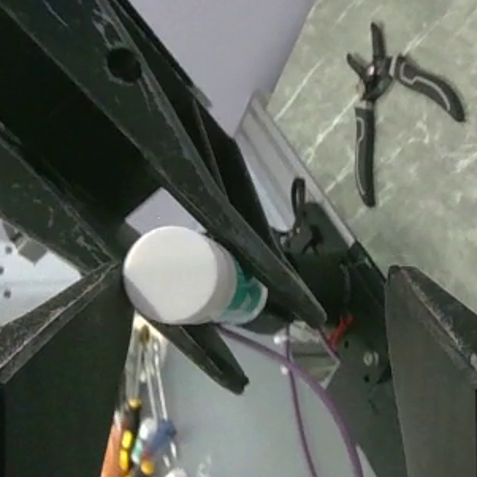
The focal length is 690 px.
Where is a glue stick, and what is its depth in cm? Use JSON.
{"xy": [187, 284], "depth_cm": 14.0}
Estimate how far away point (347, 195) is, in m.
0.668
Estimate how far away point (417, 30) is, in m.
0.613
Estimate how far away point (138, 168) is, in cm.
18.7
